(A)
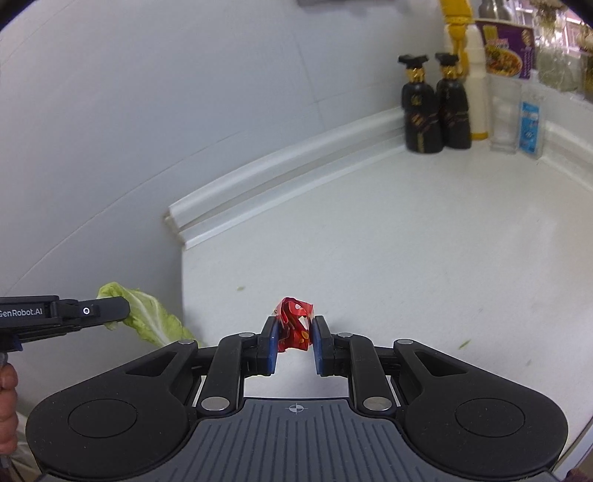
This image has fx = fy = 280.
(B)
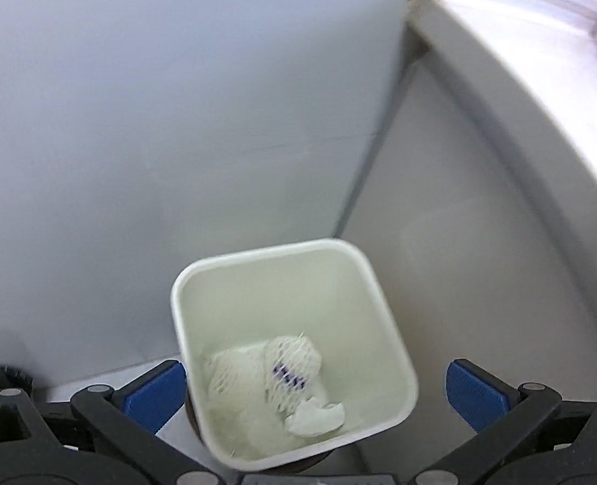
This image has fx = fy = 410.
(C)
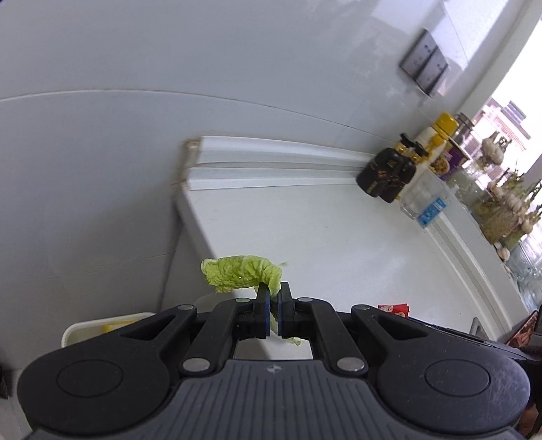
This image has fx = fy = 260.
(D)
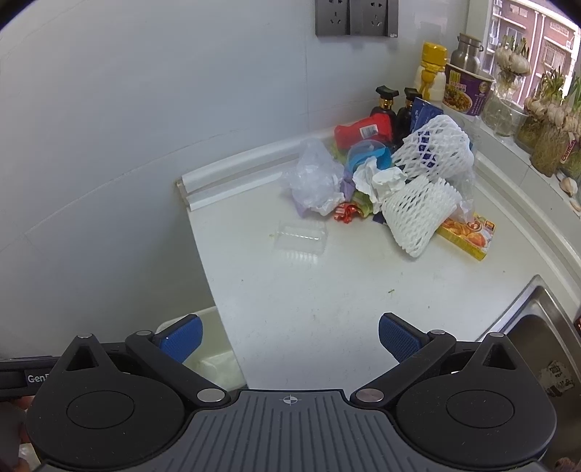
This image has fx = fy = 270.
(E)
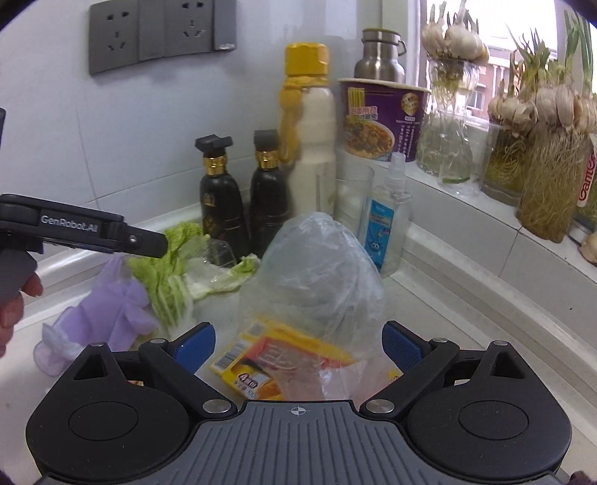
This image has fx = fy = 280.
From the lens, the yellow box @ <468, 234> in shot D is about 39 cm away.
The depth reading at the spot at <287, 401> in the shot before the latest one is 6 cm.
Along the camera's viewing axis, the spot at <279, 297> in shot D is 39 cm out.
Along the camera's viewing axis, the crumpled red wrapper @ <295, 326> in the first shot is 13 cm out.
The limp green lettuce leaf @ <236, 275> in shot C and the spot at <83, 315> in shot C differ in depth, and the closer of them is the limp green lettuce leaf @ <236, 275> in shot C.
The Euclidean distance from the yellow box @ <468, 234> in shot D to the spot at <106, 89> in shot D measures 60 cm.
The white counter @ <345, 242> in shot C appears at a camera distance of 36 cm.
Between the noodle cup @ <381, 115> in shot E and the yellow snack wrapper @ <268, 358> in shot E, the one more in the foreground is the yellow snack wrapper.
